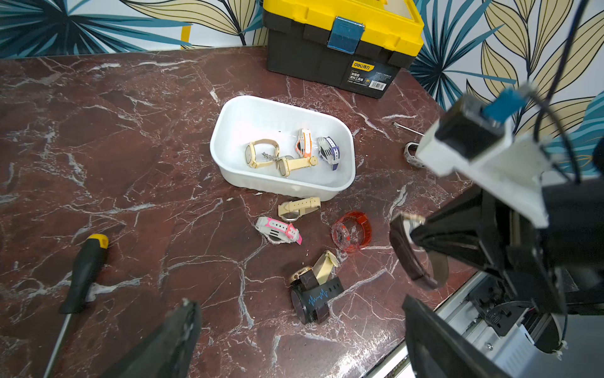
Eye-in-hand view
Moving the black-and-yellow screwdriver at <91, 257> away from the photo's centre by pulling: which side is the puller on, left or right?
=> Left.
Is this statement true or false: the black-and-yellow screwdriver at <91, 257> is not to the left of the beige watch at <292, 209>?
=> False.
